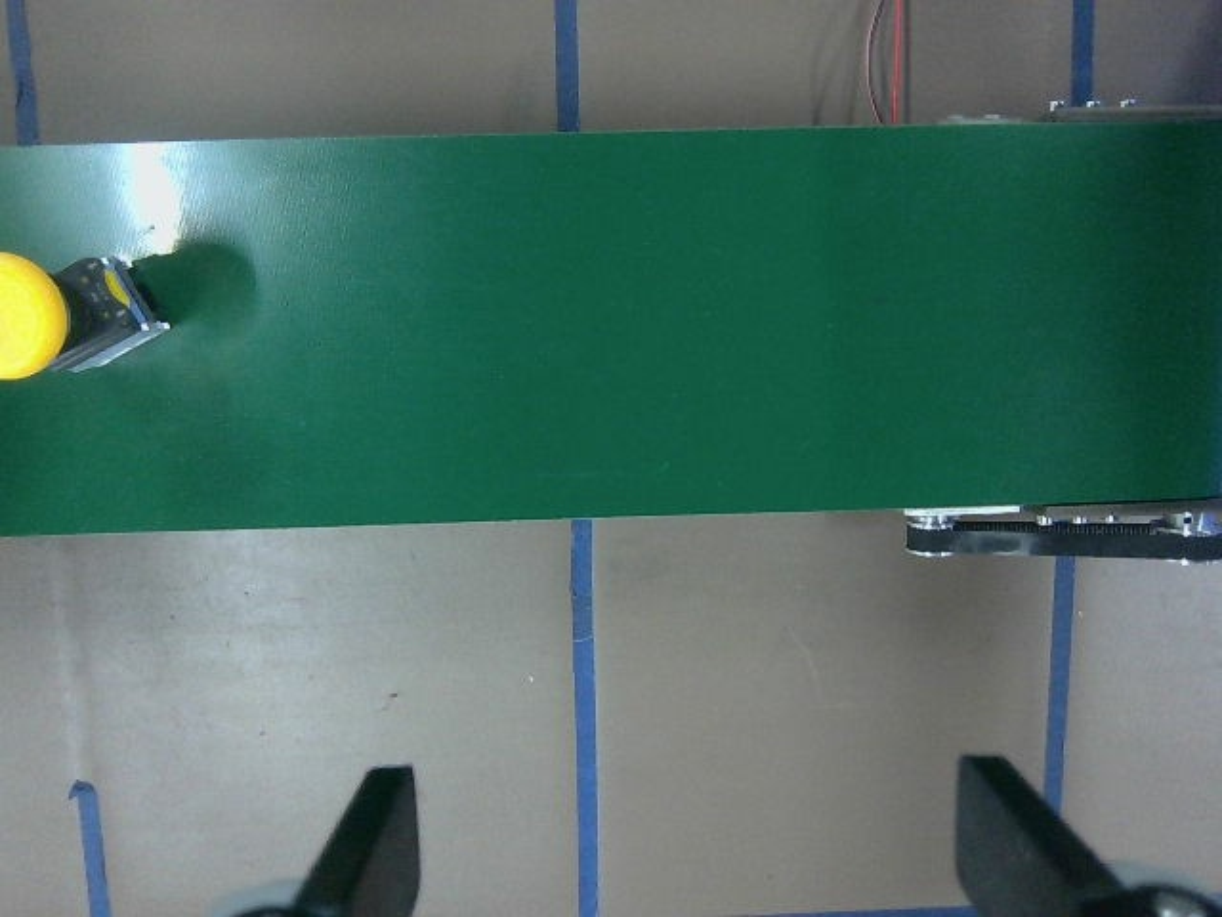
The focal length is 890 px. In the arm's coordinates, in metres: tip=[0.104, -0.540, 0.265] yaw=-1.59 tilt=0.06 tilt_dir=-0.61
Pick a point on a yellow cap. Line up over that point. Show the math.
Yellow cap: pixel (31, 300)
Where the gripper would land: (624, 543)
Gap right in the picture ≈ -0.193 m
Gap up in the picture ≈ 0.106 m
Picture right, in the arm's axes = (cos(yaw), sin(yaw)) = (cos(-1.59), sin(-1.59)) = (-0.019, -1.000)
Picture up, in the arm's axes = (-sin(yaw), cos(yaw)) = (1.000, -0.019)
Move = gap right * picture right + gap up * picture up = -0.193 * (-0.019, -1.000) + 0.106 * (1.000, -0.019) = (0.110, 0.191) m
New position = tip + move = (0.104, -0.540) + (0.110, 0.191) = (0.214, -0.349) m
Length of the move = sqrt(0.110^2 + 0.191^2) = 0.220 m
Lined up before moving (within 0.02 m)? 0.220 >= 0.02, so no
